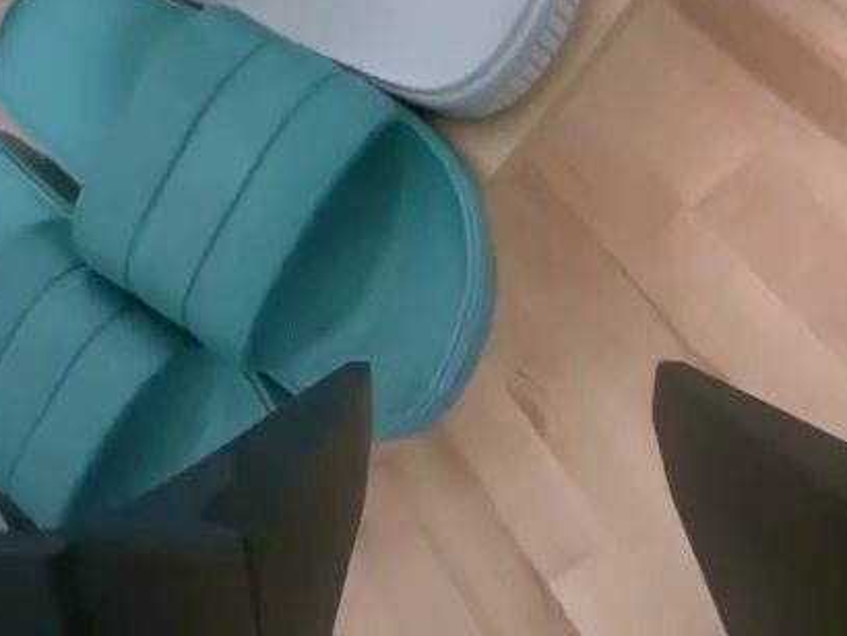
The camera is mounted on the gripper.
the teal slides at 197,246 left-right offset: 0.09 metres left.
